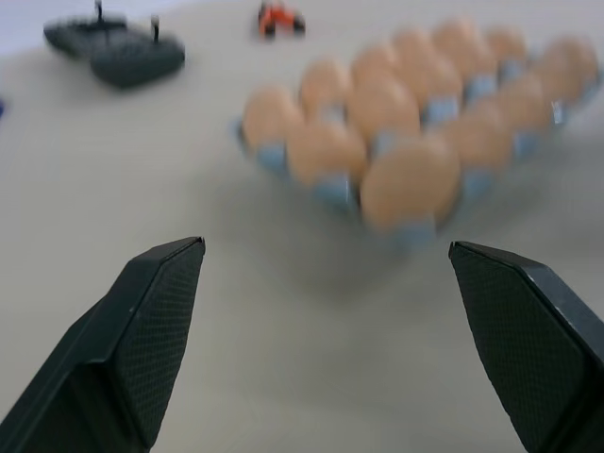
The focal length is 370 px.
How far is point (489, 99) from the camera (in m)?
0.214
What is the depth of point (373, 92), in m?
0.207
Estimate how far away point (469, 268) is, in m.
0.093
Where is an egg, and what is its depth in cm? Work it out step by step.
Location: (411, 184)
Edges: (360, 194), (461, 172)
Span in the image = sqrt((461 - 360)^2 + (194 - 172)^2) = 103 px
True span: about 4.6 cm
Distance = focal length * true span / span in the image = 370 * 4.6 / 103 = 16.5 cm
